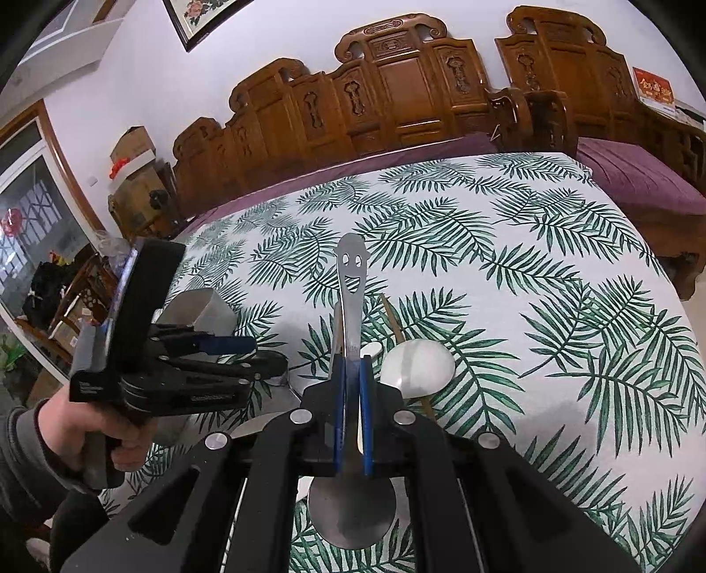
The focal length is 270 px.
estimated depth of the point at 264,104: 113.9 centimetres
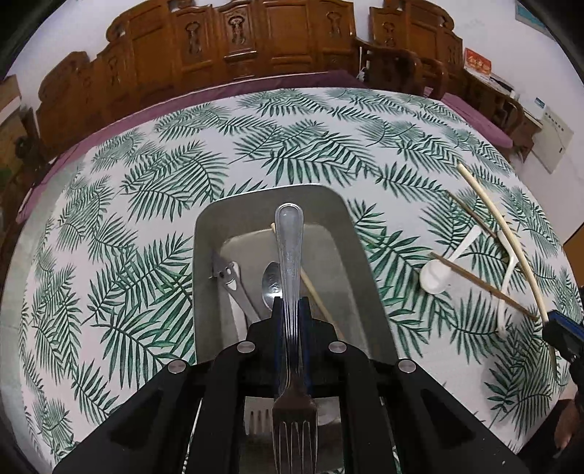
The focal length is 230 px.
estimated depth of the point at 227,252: 21.4 centimetres
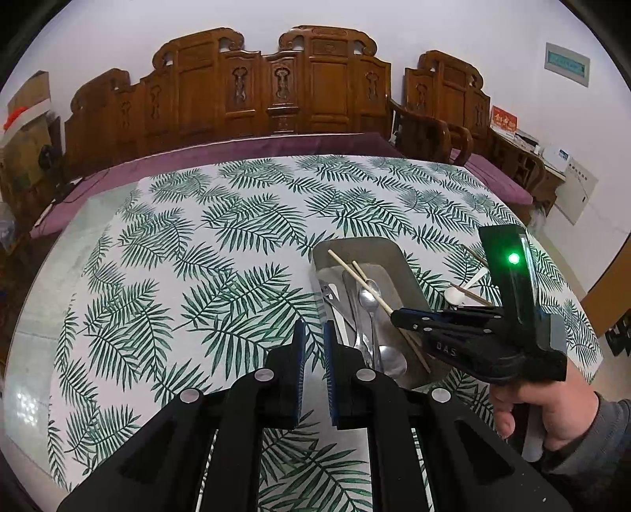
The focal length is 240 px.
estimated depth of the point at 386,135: 117.3 centimetres
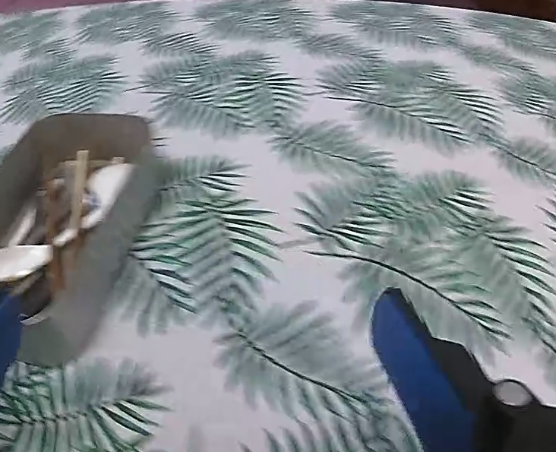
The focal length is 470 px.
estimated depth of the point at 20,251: 31.4 centimetres
